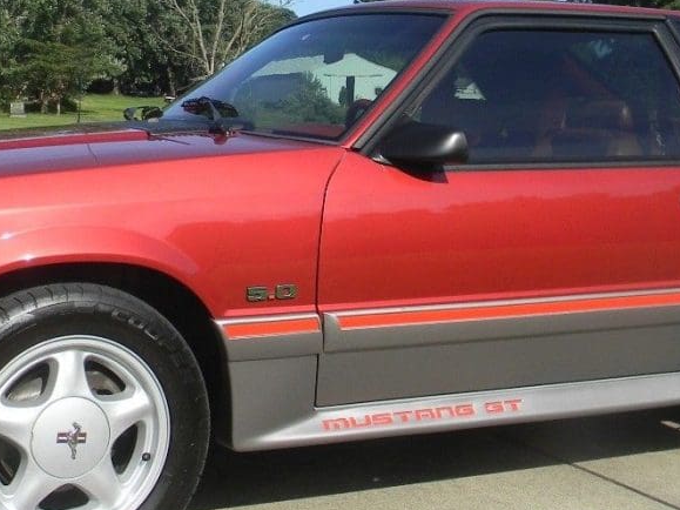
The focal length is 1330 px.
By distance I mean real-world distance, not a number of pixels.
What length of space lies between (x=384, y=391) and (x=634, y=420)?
1.90 m

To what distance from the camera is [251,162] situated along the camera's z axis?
3.69m

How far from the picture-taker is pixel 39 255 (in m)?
3.36

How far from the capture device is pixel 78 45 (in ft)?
169

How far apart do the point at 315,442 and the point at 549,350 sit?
80cm

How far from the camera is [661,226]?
14.0ft

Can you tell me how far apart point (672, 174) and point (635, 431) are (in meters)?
1.30

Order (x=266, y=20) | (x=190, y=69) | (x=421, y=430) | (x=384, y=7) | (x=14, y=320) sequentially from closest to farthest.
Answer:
(x=14, y=320), (x=421, y=430), (x=384, y=7), (x=266, y=20), (x=190, y=69)

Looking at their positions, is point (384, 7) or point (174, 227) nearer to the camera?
point (174, 227)

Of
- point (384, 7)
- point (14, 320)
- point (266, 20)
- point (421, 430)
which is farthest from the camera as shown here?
point (266, 20)

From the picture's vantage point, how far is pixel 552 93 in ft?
14.3

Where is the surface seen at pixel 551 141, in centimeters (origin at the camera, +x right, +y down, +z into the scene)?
(67, -36, 422)

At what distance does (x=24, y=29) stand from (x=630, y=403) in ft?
182

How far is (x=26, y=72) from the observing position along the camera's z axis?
175 feet

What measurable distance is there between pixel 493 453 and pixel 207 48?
5172 cm

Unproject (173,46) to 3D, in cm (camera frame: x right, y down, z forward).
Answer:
(-782, -976, 6181)

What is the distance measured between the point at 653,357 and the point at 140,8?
61779mm

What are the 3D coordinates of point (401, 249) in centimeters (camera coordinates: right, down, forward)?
(17, -2, 381)

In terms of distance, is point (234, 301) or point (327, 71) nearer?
point (234, 301)

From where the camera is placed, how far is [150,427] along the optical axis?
11.7ft

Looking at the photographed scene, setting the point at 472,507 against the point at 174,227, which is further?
the point at 472,507

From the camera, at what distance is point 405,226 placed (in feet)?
12.5

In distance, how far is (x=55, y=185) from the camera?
344 cm
